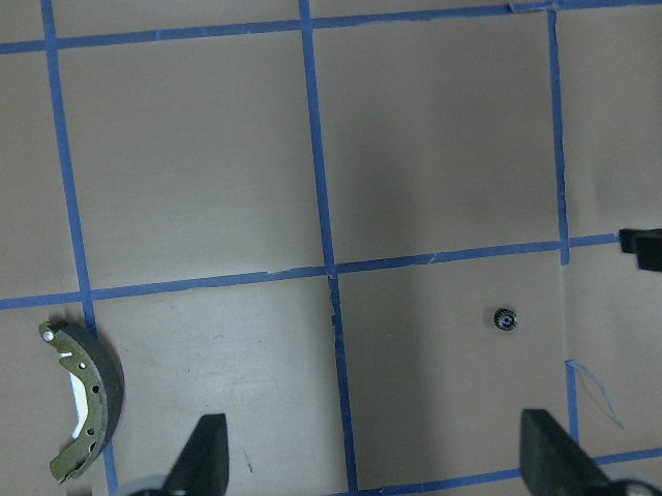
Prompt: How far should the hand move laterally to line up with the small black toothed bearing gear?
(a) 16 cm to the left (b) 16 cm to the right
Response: (b)

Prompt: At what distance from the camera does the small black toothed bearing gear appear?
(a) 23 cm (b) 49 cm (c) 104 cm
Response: (b)

